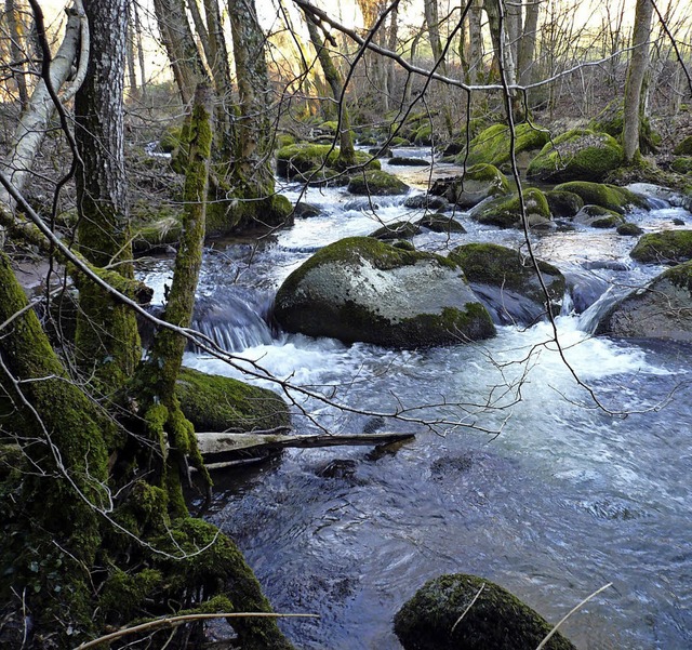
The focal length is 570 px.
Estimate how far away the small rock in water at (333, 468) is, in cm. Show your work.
Opposite edges: (317, 468), (355, 470)
Actual size ≈ 30.3 cm
Size in pixels = √((355 - 317)² + (470 - 468)²) = 38 px
Depth = focal length × actual size / size in pixels = 570 × 30.3 / 38 = 454.5 cm
